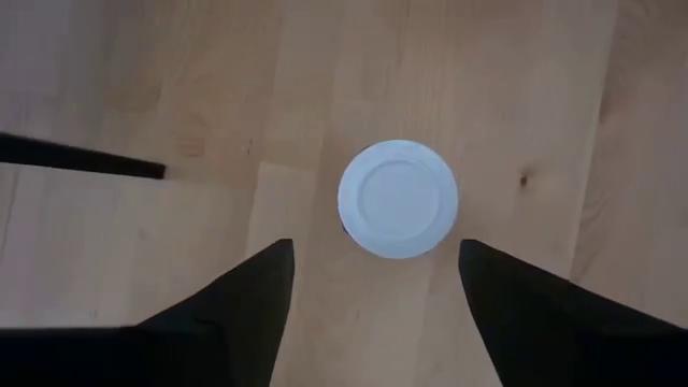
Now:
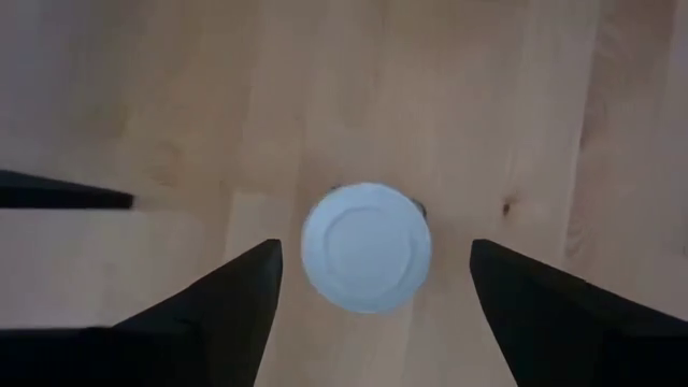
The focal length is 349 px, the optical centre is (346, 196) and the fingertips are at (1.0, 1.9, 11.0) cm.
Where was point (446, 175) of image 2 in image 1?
[466, 148]
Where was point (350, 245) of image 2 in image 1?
[384, 196]
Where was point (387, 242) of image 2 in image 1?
[418, 194]
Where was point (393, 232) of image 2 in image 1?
[424, 185]
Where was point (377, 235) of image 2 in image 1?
[409, 188]
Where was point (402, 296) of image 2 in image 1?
[427, 244]
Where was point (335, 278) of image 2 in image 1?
[368, 225]
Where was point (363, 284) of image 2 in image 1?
[394, 230]
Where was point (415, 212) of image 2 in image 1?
[445, 168]
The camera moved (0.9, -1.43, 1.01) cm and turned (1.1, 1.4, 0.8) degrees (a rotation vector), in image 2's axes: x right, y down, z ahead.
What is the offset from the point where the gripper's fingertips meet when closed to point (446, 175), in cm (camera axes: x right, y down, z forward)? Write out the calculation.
In image 1: (466, 148)
Lens distortion: small
With the camera's turn undone = (466, 148) rotated by (-1.1, -1.4, -0.8) degrees = (456, 154)
Parallax in y = 154 - 175 = -21 px
Pixels from centre = 154 - 196 = -42 px
Depth = (focal length * move down - pixels from centre * move ahead) / parallax = (349 * (-1.43) - (-42) * 1.01) / (-21) = (-499.07 - (-42.42)) / (-21) = -456.65 / (-21) = 21.7 cm
Right of the camera = (x - centre x) * depth / focal length = (446 - 346) * 21.7 / 349 = 6.2 cm
Down from the camera = (y - centre y) * depth / focal length = (175 - 196) * 21.7 / 349 = -1.3 cm
Offset = (right, down, depth) - fingertips = (6.2, -1.3, 21.7) - (1.0, 1.9, 11.0) = (5.2, -3.2, 10.7) cm
If I closed now, would that point be between the fingertips? no
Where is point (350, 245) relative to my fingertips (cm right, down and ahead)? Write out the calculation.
In image 1: (384, 196)
Lens distortion: small
With the camera's turn undone = (384, 196) rotated by (-1.1, -1.4, -0.8) degrees = (375, 202)
Parallax in y = 202 - 245 = -43 px
Pixels from centre = 202 - 196 = 6 px
Depth = (focal length * move down - pixels from centre * move ahead) / parallax = (349 * (-1.43) - 6 * 1.01) / (-43) = (-499.07 - 6.06) / (-43) = -505.13 / (-43) = 11.7 cm
Right of the camera = (x - centre x) * depth / focal length = (350 - 346) * 11.7 / 349 = 0.1 cm
Down from the camera = (y - centre y) * depth / focal length = (245 - 196) * 11.7 / 349 = 1.6 cm
Offset = (right, down, depth) - fingertips = (0.1, 1.6, 11.7) - (1.0, 1.9, 11.0) = (-0.9, -0.3, 0.7) cm
If I closed now, would that point be between the fingertips? maybe
